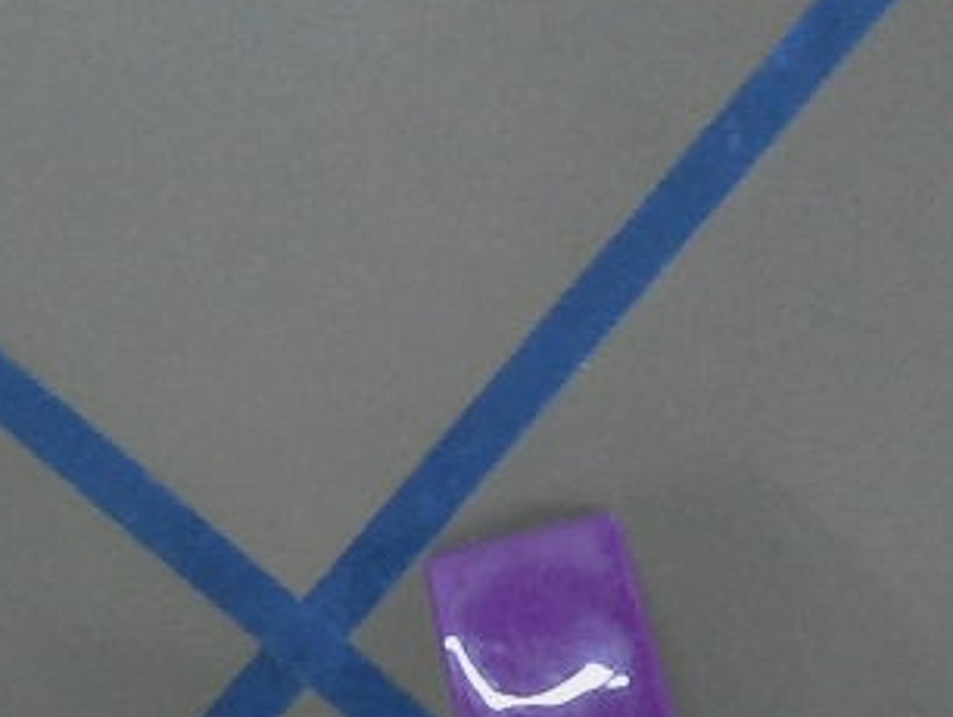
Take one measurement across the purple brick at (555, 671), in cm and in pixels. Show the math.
True size: about 3.1 cm
Edges: (454, 699), (655, 645)
Apparent size = sqrt((655 - 454)^2 + (699 - 645)^2) = 208 px
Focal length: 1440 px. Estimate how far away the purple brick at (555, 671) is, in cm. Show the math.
Distance from the camera = focal length * true size / apparent size = 1440 * 3.1 / 208 = 21.5 cm
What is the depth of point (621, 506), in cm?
23.6
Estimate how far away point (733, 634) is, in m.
0.235
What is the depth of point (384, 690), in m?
0.237
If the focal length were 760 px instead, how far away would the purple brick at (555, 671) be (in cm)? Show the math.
Distance from the camera = focal length * true size / apparent size = 760 * 3.1 / 208 = 11.3 cm
